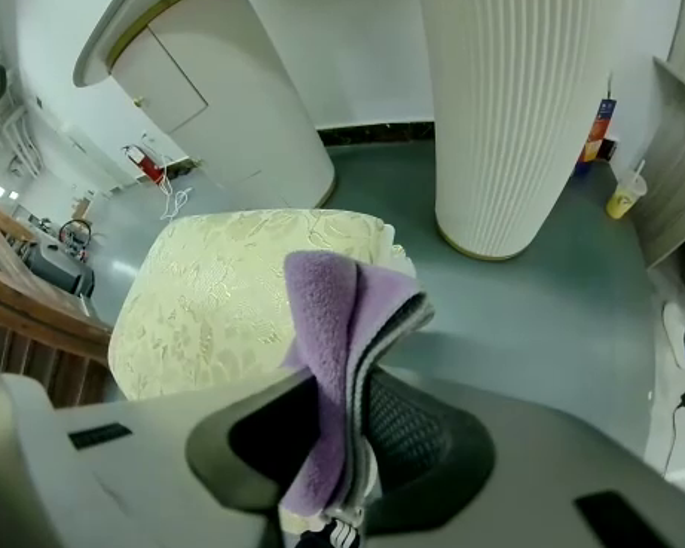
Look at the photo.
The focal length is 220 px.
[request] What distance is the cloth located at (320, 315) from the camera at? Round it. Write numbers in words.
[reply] ten centimetres
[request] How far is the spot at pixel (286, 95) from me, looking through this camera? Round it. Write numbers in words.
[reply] forty-eight centimetres
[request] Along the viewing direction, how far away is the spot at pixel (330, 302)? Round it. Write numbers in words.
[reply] ten centimetres
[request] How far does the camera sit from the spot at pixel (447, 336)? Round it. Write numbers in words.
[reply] forty-eight centimetres
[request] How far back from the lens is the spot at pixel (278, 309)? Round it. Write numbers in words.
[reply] fifteen centimetres
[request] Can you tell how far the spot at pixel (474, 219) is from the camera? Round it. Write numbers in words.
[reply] forty-two centimetres
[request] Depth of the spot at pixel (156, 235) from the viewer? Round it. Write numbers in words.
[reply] one hundred twenty-one centimetres
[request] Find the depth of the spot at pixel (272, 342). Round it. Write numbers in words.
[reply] fourteen centimetres
